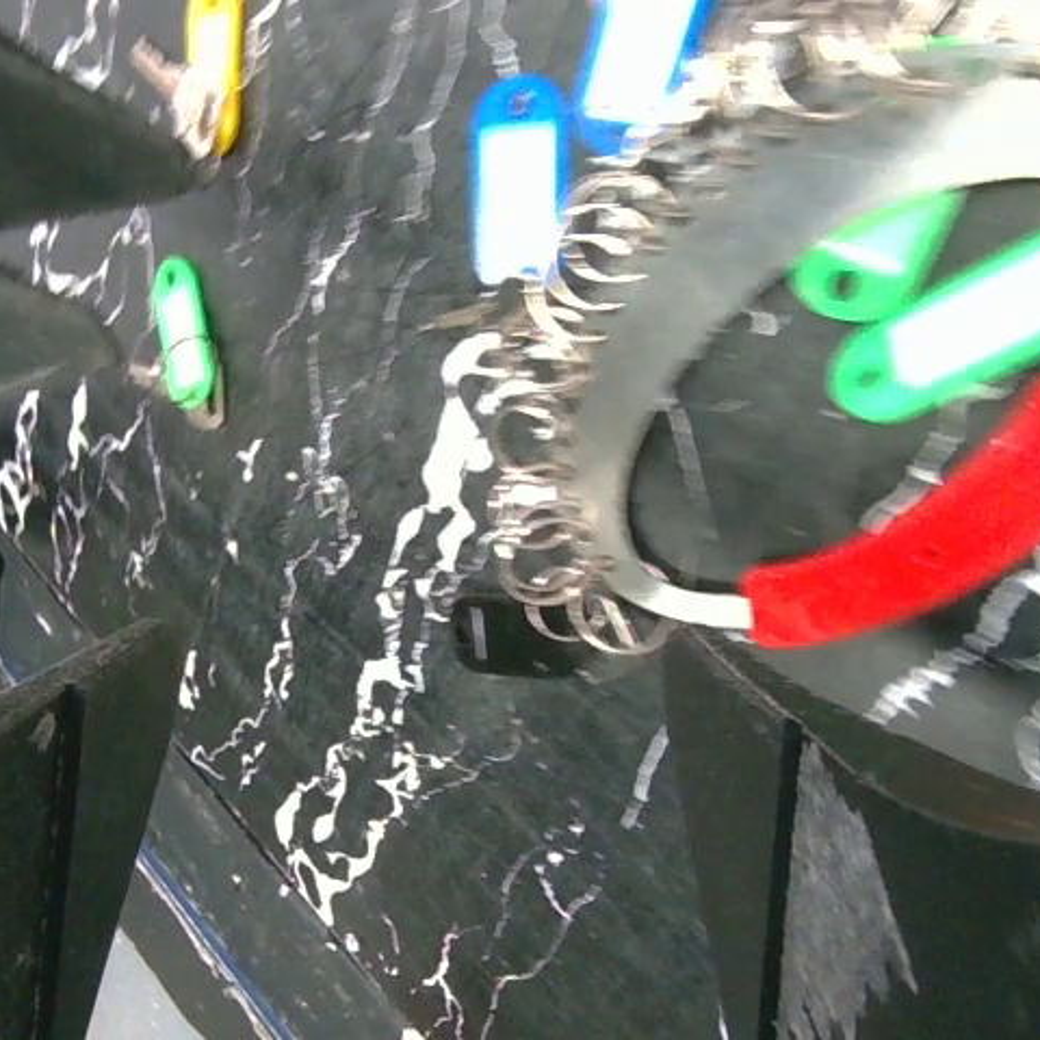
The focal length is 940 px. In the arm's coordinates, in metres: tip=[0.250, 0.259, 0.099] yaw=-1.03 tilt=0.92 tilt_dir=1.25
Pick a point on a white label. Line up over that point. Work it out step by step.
White label: pixel (965, 326)
Going straight down, the gripper lands at: (672, 540)
Gap right in the image ≈ 0.058 m
Gap up in the image ≈ 0.048 m
Image right, in the arm's axes = (cos(yaw), sin(yaw)) = (cos(-1.03), sin(-1.03)) = (0.515, -0.857)
Image up, in the arm's axes = (-sin(yaw), cos(yaw)) = (0.857, 0.515)
Move = gap right · image right + gap up · image up = 0.058 · (0.515, -0.857) + 0.048 · (0.857, 0.515) = (0.071, -0.025) m
Target = tip + move = (0.250, 0.259) + (0.071, -0.025) = (0.321, 0.234) m
Distance to move = √(0.071² + (-0.025)²) = 0.075 m
Lined up before moving (within 0.02 m)? 0.075 ≥ 0.02, so no
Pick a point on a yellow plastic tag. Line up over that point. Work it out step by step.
Yellow plastic tag: pixel (204, 44)
Going straight down, the gripper lands at: (672, 540)
Gap right in the image ≈ -0.148 m
Gap up in the image ≈ 0.128 m
Image right, in the arm's axes = (cos(yaw), sin(yaw)) = (cos(-1.03), sin(-1.03)) = (0.515, -0.857)
Image up, in the arm's axes = (-sin(yaw), cos(yaw)) = (0.857, 0.515)
Move = gap right · image right + gap up · image up = -0.148 · (0.515, -0.857) + 0.128 · (0.857, 0.515) = (0.033, 0.193) m
Target = tip + move = (0.250, 0.259) + (0.033, 0.193) = (0.283, 0.452) m
Distance to move = √(0.033² + 0.193²) = 0.196 m
Lined up before moving (within 0.02 m)? 0.196 ≥ 0.02, so no
